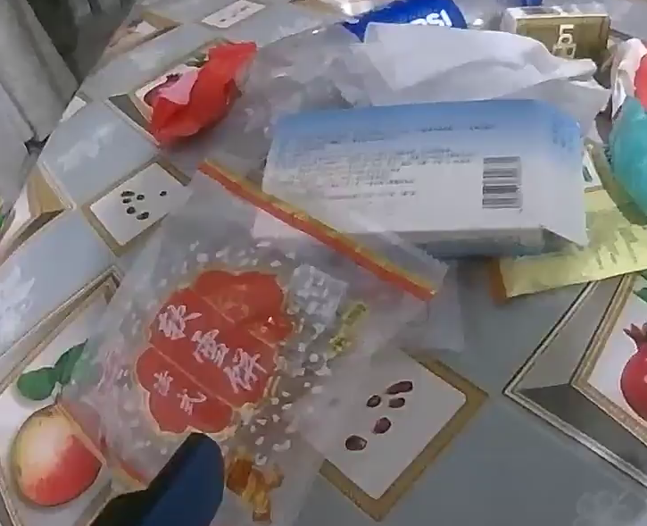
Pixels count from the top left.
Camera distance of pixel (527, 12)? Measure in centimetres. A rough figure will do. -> Its depth is about 30 cm.
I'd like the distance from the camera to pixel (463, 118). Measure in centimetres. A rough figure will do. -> Maybe 24 cm.
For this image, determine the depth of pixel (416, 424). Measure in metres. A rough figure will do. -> Maybe 0.20 m.
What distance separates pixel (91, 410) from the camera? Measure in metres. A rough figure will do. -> Pixel (91, 410) sits about 0.22 m away.
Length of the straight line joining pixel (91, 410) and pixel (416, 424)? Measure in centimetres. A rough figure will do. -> The distance is about 14 cm.
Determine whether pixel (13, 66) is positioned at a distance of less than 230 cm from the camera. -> yes
